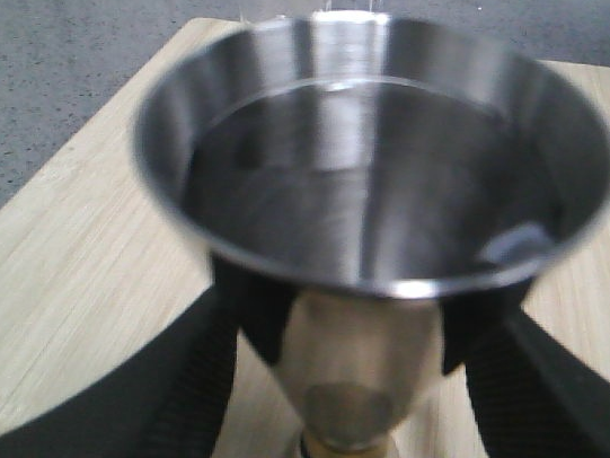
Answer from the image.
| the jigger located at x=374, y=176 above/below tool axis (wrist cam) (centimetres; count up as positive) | 4.0 |
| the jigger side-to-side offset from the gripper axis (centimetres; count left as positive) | -0.3 |
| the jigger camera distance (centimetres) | 8.7 |
